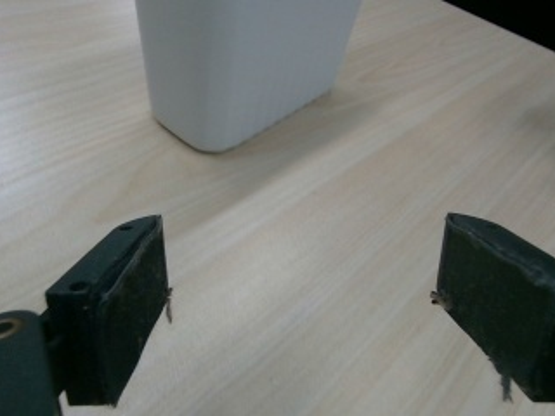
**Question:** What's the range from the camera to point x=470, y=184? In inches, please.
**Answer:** Approx. 10.3 inches

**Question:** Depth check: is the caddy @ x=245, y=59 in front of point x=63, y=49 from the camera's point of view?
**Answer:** Yes

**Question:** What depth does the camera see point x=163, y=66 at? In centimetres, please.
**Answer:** Approx. 20.9 centimetres

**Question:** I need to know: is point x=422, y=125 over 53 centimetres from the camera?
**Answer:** No

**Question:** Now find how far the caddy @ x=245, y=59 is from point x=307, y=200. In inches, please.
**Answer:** Approx. 3.4 inches

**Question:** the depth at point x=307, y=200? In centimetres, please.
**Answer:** Approx. 22.5 centimetres

